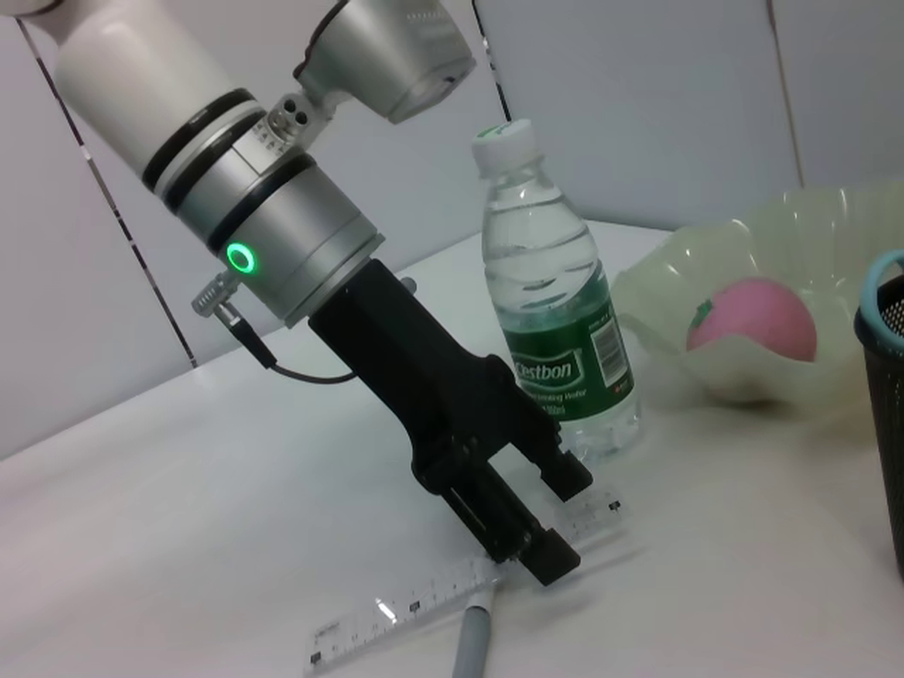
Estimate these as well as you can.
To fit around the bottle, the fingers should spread 5.9 cm.
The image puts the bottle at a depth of 41.9 cm.
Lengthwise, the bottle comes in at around 17.9 cm.
